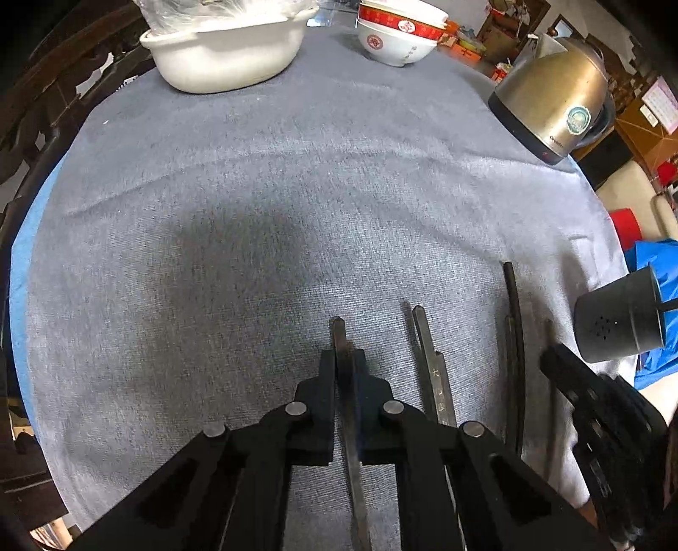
Seen from the camera, the point at (535, 439) lies at a depth of 5 inches.
The distance between the camera and the point at (268, 457) comes out to 2 inches.
The straight-line distance between the point at (535, 439) and the point at (370, 399) is 7 inches.
Depth-wise, of the point at (370, 399) and the point at (434, 440), the nearer is the point at (434, 440).
The distance between the lens and the point at (220, 193) is 6 inches.
For the point at (344, 339) versus the point at (481, 192), the deeper object is the point at (481, 192).
